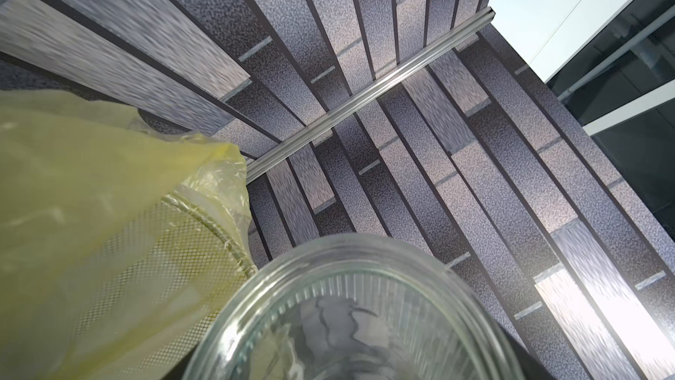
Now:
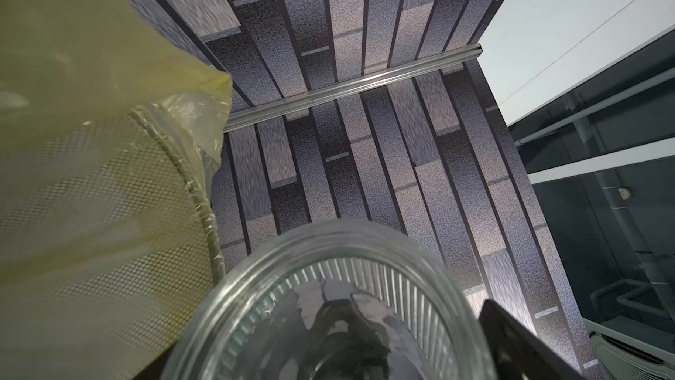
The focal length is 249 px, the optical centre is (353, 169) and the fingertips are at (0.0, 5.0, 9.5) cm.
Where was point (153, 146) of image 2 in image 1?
[188, 220]
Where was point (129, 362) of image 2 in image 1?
out of view
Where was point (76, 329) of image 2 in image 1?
out of view
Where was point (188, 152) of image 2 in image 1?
[220, 215]
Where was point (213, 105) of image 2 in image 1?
[229, 168]
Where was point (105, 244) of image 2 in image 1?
[173, 312]
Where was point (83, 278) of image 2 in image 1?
[162, 345]
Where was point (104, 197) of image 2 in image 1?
[162, 273]
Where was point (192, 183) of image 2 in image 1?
[229, 242]
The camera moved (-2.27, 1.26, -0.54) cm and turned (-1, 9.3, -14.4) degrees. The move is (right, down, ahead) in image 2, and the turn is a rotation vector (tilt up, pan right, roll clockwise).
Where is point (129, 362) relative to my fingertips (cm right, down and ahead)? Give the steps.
Same point in image 1: out of view, so can't triangulate
Estimated depth ~ 18.8 cm
Right of the camera ~ -17.0 cm
Down from the camera ~ 13.6 cm
Offset = (right, down, depth) - fingertips = (-17.0, 13.6, 18.8) - (0.0, 5.0, 9.5) = (-17.0, 8.6, 9.3) cm
Between the fingers? no
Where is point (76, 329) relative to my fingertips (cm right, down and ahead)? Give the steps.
Same point in image 1: out of view, so can't triangulate
Estimated depth ~ 19.1 cm
Right of the camera ~ -21.3 cm
Down from the camera ~ 11.5 cm
Offset = (right, down, depth) - fingertips = (-21.3, 11.5, 19.1) - (0.0, 5.0, 9.5) = (-21.3, 6.5, 9.6) cm
Between the fingers? no
